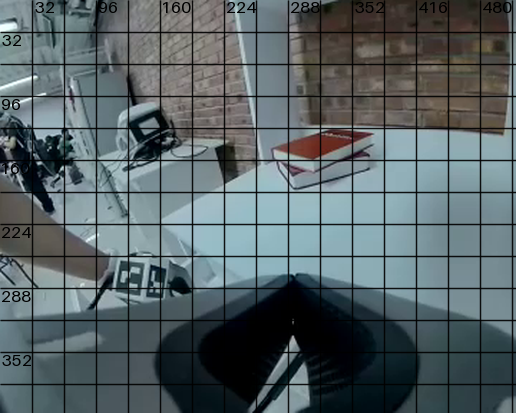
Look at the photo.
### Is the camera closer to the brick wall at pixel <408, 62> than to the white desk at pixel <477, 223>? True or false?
False

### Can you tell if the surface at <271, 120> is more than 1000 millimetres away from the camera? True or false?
False

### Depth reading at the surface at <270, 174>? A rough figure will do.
621 millimetres

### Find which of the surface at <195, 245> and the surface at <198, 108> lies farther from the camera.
The surface at <198, 108>

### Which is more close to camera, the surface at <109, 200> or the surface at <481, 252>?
The surface at <481, 252>

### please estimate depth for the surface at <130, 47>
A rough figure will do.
1666 millimetres

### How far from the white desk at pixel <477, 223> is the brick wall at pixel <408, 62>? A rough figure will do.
515 millimetres

